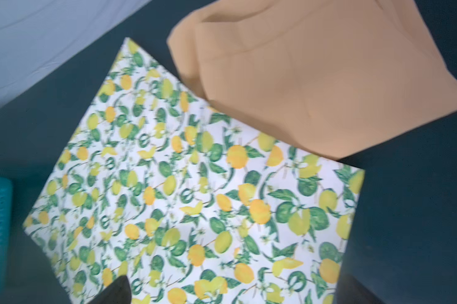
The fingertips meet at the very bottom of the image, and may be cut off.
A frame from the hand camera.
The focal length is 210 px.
From the hand's current position, the print cloth at x=178, y=200 is to the left.
